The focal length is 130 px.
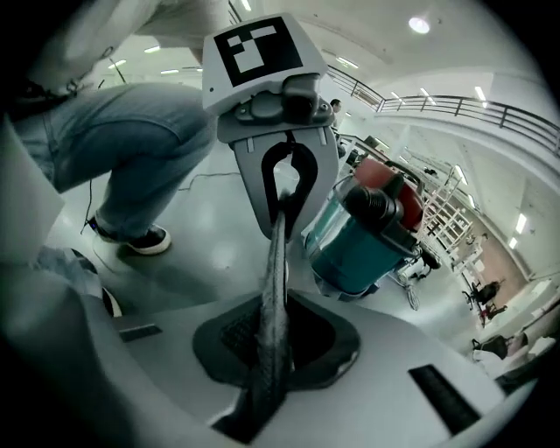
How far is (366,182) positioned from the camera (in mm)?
273

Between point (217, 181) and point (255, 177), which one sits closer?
point (255, 177)

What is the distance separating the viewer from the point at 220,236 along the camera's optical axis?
1.692ft

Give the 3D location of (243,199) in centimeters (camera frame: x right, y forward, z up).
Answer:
(-22.5, 77.0, 15.0)

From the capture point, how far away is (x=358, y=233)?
289 millimetres

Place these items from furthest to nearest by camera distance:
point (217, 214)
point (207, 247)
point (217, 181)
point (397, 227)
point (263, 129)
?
point (217, 181), point (217, 214), point (207, 247), point (397, 227), point (263, 129)

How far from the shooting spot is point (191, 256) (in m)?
0.403

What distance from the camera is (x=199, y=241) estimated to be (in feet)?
1.520

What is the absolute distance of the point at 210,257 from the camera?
432mm

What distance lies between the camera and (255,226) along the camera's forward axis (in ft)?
2.086

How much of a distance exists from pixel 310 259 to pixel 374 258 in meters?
0.201

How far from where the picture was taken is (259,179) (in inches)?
4.48

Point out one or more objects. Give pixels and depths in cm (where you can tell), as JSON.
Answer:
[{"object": "vacuum cleaner", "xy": [364, 235], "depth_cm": 28.0}, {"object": "floor", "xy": [200, 254], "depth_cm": 42.6}, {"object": "dust bag", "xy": [278, 289]}]

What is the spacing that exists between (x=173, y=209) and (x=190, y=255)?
11.13 inches

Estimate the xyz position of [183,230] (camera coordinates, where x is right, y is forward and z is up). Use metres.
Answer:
(-0.398, 0.466, -0.027)

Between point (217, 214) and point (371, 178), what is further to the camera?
point (217, 214)

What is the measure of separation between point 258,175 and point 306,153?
4.9cm

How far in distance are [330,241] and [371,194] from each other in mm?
183
